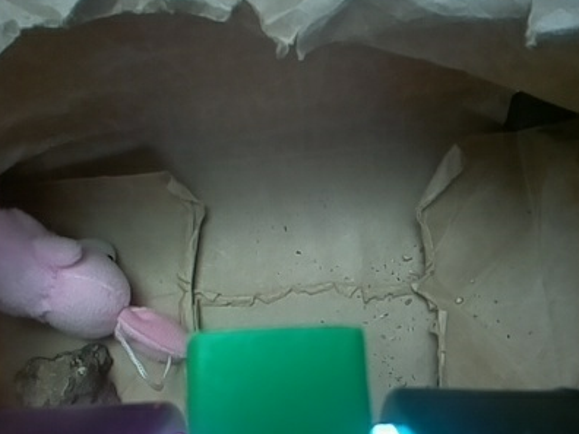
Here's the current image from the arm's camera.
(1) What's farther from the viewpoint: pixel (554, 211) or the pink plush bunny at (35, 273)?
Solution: pixel (554, 211)
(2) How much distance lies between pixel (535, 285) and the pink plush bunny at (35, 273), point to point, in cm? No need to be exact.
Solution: 21 centimeters
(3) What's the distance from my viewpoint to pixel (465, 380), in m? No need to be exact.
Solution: 0.21 meters
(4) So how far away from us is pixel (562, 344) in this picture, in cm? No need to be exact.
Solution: 21 centimeters
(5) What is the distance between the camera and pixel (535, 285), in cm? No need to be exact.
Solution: 22 centimeters
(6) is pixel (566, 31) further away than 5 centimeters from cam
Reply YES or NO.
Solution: YES
